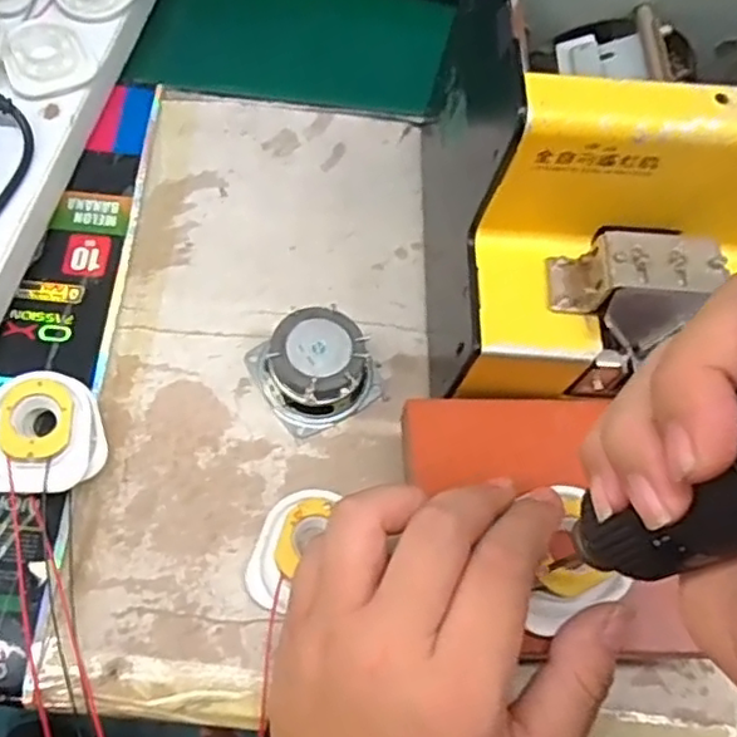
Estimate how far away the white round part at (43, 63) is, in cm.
41.5
